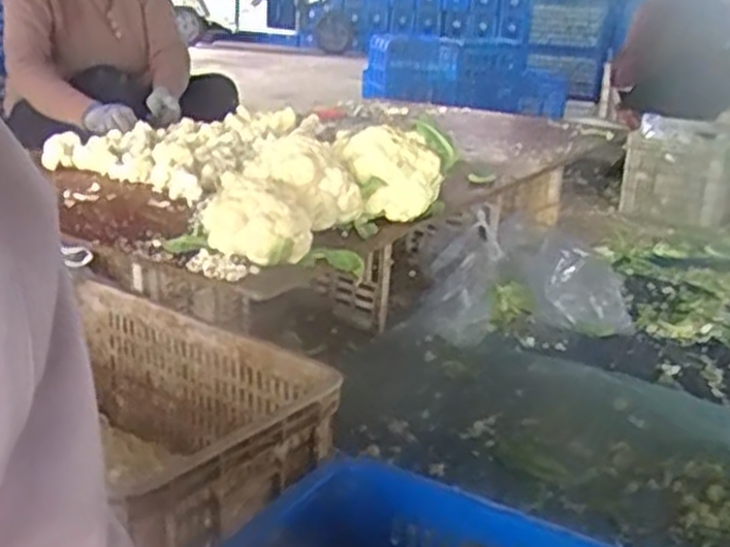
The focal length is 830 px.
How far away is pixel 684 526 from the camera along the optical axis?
1221mm

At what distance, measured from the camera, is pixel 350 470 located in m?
0.822

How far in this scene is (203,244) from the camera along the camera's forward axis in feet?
3.874

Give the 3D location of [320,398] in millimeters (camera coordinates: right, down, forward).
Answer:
(-55, 155, 1018)

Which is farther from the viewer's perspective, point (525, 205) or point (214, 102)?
point (525, 205)

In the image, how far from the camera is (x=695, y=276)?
2410 millimetres

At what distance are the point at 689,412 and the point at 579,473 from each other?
0.864 ft

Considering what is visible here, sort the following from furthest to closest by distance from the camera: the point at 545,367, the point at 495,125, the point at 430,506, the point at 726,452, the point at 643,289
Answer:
the point at 495,125
the point at 643,289
the point at 545,367
the point at 726,452
the point at 430,506

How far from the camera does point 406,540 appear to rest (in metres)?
0.796

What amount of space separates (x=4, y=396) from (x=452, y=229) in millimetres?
2116

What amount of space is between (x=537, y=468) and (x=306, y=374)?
0.502 metres

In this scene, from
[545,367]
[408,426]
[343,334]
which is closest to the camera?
[408,426]

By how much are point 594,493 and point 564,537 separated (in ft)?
2.169

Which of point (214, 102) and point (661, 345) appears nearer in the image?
point (661, 345)

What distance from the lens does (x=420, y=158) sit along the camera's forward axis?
1.467 metres

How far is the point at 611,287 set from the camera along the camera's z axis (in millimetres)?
1963

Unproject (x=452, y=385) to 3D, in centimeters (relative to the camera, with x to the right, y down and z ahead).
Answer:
(17.9, 22.9, 168.9)

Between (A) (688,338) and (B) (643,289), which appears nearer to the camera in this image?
(A) (688,338)

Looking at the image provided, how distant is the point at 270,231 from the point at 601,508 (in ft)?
2.208

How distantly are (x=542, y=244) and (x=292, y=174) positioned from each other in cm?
93.2

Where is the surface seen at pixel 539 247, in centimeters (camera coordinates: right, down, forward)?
(43.8, -6.6, 208.2)

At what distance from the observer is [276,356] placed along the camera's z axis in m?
1.129

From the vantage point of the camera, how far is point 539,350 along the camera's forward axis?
1.840 metres
